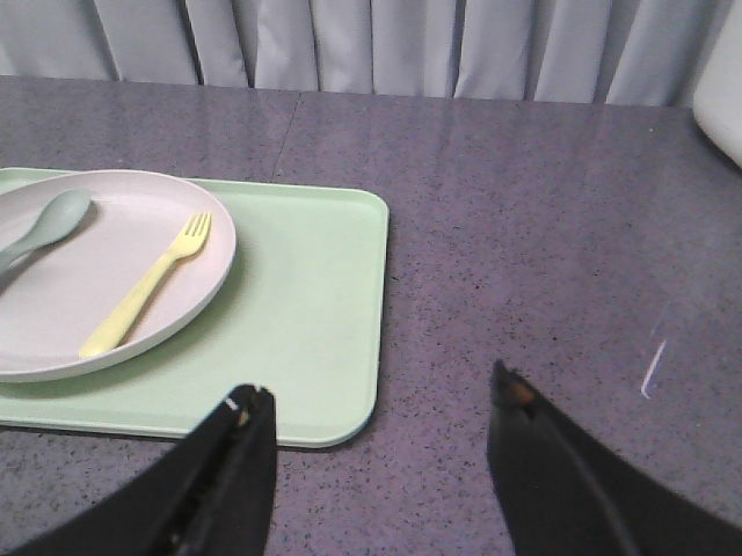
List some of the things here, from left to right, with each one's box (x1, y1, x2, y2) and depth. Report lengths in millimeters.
- gray spoon: [0, 189, 90, 273]; 458 mm
- pink plate: [0, 170, 237, 382]; 412 mm
- yellow fork: [79, 212, 211, 358]; 458 mm

